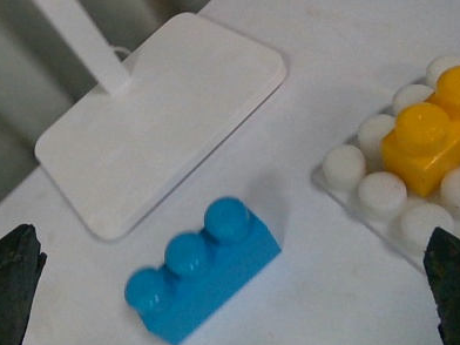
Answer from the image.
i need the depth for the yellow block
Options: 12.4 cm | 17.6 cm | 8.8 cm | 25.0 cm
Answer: 25.0 cm
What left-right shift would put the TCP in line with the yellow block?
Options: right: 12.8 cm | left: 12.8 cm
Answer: right: 12.8 cm
